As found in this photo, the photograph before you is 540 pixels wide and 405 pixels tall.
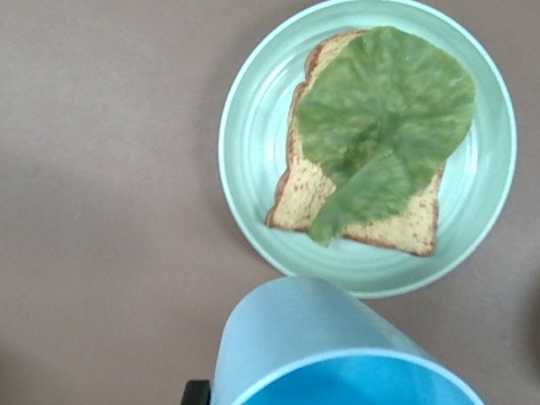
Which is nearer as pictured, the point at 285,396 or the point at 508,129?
the point at 285,396

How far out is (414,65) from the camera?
1.121ft

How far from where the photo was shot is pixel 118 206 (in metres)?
0.363

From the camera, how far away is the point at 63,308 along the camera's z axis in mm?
363

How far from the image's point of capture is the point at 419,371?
17.6cm

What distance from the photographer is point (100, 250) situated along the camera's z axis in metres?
0.363

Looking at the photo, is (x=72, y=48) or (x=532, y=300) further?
(x=532, y=300)

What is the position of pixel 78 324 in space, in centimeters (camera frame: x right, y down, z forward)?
(-14.0, 8.9, 36.4)

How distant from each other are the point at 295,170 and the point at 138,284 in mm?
139

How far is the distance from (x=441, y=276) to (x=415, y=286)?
4.1cm

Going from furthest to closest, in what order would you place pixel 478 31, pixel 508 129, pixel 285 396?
pixel 478 31, pixel 508 129, pixel 285 396

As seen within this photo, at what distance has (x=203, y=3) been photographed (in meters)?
0.360

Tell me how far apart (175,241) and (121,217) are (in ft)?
0.139

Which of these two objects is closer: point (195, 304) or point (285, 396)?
point (285, 396)

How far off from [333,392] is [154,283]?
0.192 m

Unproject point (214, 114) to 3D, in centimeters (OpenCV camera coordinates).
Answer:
(-4.0, -6.1, 36.4)

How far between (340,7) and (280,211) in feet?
0.453

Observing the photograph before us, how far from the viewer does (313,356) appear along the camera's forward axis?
4.84 inches

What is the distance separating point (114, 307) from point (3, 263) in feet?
0.282

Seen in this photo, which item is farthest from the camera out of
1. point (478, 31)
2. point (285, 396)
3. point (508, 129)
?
point (478, 31)

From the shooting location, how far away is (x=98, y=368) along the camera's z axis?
36.7 centimetres

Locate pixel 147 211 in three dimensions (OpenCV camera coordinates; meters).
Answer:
(-0.087, 0.007, 0.364)

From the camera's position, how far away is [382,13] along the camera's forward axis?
1.137 feet
